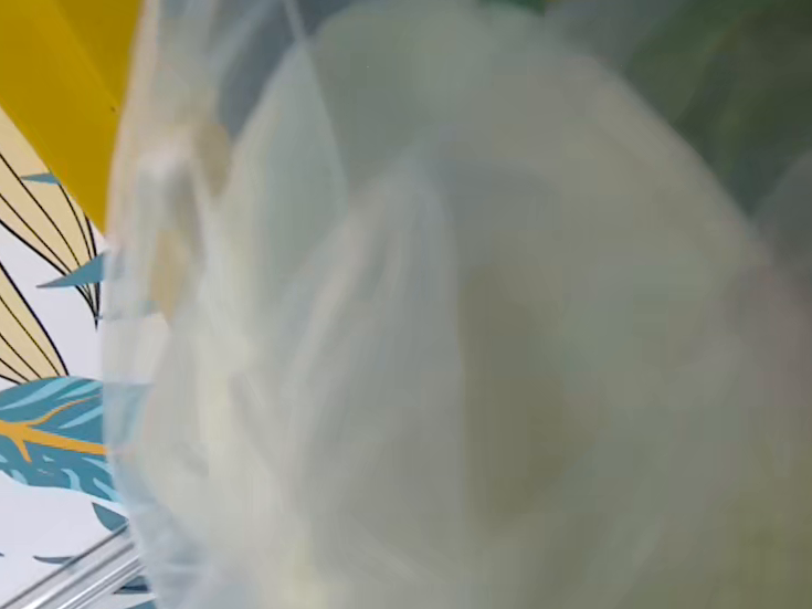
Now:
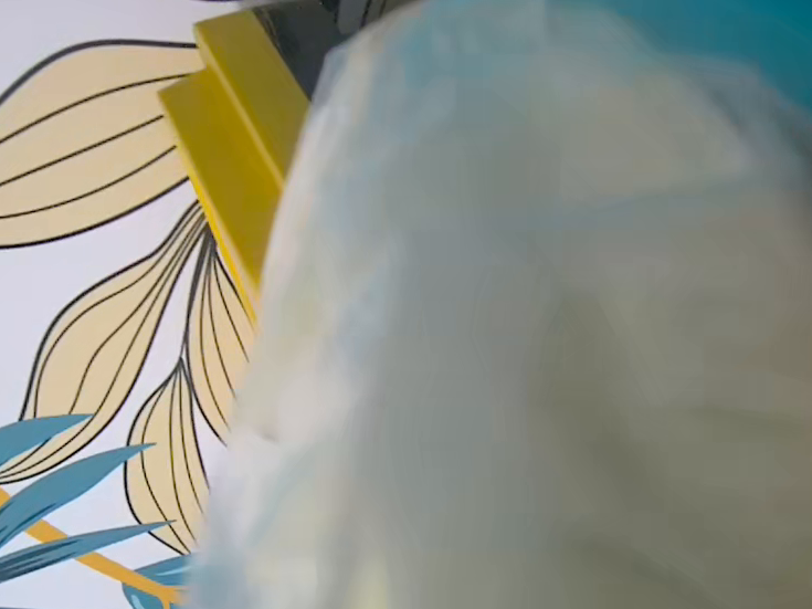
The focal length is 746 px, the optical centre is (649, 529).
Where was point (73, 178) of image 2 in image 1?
out of view
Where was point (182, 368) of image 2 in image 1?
out of view
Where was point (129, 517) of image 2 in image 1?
out of view
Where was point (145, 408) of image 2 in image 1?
out of view
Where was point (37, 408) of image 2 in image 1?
out of view
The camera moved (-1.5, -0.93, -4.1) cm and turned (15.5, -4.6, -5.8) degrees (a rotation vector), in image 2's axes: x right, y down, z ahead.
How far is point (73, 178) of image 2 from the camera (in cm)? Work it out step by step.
In image 1: out of view, so can't triangulate
Estimated depth ~ 39.3 cm
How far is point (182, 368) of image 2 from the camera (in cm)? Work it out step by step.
In image 1: out of view, so can't triangulate
Estimated depth ~ 50.5 cm
